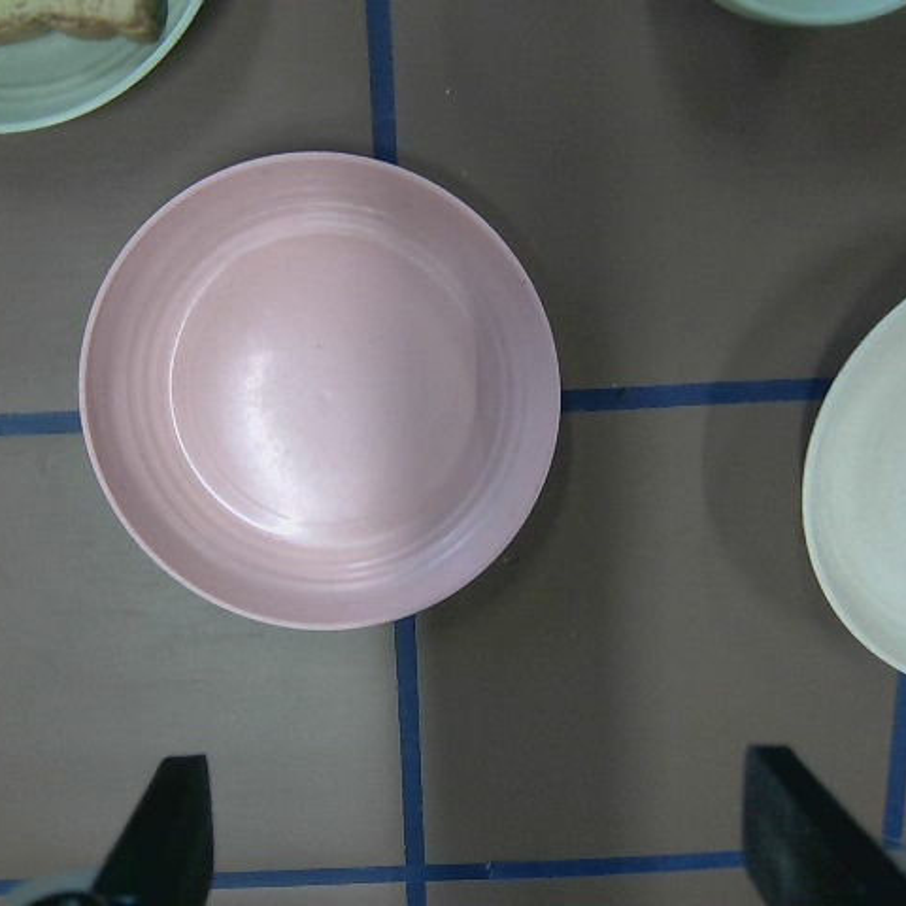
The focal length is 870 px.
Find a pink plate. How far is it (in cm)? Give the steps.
Pixel: (319, 391)
Edges: (80, 390), (559, 390)
Size in the image = 559 - 80 = 479 px
True size ≈ 20.6 cm
Distance from the camera = focal length · true size / size in the image = 870 · 20.6 / 479 = 37.4 cm
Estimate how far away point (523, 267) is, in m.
0.367
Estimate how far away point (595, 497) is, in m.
0.391
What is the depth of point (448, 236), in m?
0.364
